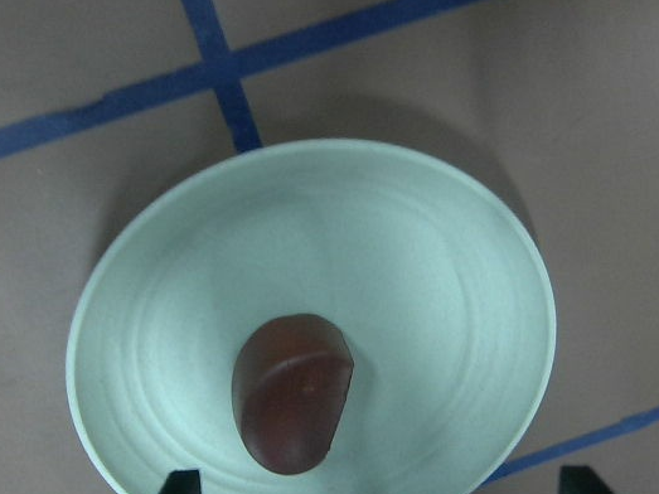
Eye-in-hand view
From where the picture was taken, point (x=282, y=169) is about 21.1 cm away.
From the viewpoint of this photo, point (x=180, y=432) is 25.1 cm away.
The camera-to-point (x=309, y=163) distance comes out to 21.1 cm.
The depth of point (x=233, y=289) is 23.0 cm.
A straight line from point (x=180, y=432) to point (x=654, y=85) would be 24.1 cm long.
